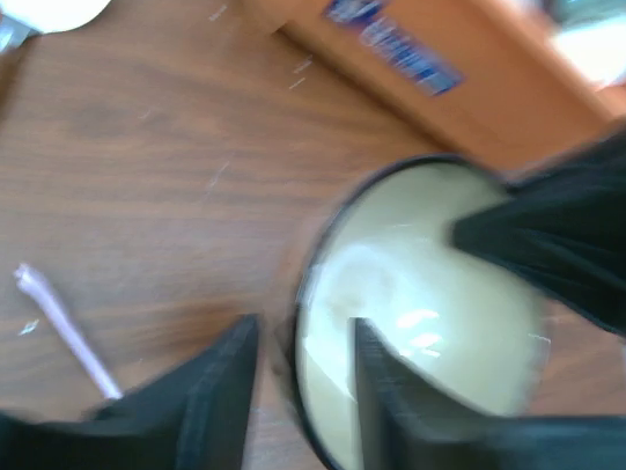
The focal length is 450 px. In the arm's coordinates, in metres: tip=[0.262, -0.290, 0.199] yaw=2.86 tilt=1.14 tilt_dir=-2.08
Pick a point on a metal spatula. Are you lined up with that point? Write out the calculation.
Metal spatula: at (37, 5)
Going straight down, the gripper lands at: (191, 351)
Offset right in the image: about -0.121 m
Offset up in the image: about 0.229 m
Image right, in the arm's axes = (cos(yaw), sin(yaw)) = (cos(2.86), sin(2.86)) = (-0.961, 0.278)
Image up, in the arm's axes = (-sin(yaw), cos(yaw)) = (-0.278, -0.961)
Move = offset right * image right + offset up * image up = -0.121 * (-0.961, 0.278) + 0.229 * (-0.278, -0.961) = (0.053, -0.254) m
Target = tip + move = (0.262, -0.290) + (0.053, -0.254) = (0.315, -0.544) m
Distance to move = sqrt(0.053^2 + (-0.254)^2) = 0.259 m
Lined up (within 0.02 m)? 0.259 >= 0.02, so no
